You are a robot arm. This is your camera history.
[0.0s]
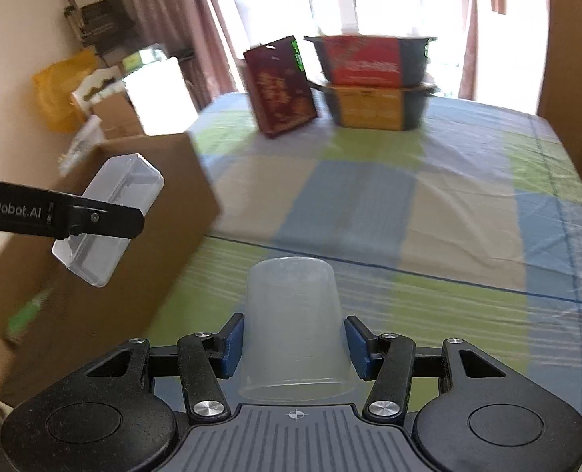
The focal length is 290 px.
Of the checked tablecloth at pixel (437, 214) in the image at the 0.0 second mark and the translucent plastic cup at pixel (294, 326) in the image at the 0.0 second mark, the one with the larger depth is the checked tablecloth.
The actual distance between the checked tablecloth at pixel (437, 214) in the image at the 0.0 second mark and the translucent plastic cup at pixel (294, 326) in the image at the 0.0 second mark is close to 27.5cm.
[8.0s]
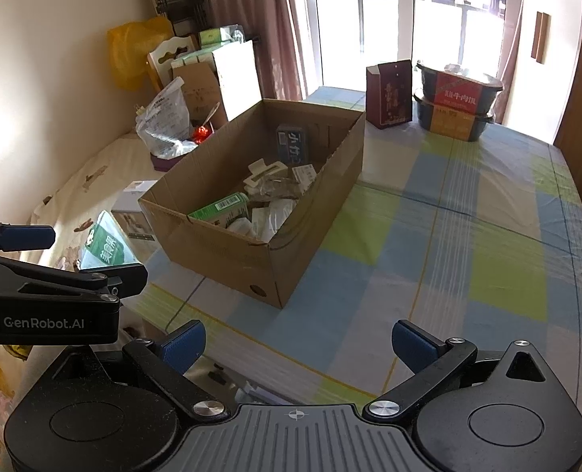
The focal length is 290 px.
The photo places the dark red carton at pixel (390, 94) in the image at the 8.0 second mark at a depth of 61.4cm.
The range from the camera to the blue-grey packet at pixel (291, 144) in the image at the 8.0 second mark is 56.0cm.
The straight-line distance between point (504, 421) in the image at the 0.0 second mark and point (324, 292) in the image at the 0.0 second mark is 9.8cm.
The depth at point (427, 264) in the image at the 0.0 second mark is 28.4cm.
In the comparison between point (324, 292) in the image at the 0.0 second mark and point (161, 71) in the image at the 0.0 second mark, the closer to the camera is point (324, 292) in the image at the 0.0 second mark.
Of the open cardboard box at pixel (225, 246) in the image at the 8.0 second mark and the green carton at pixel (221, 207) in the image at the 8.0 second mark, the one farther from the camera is the green carton.
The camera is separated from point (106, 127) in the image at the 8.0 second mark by 141.0cm.
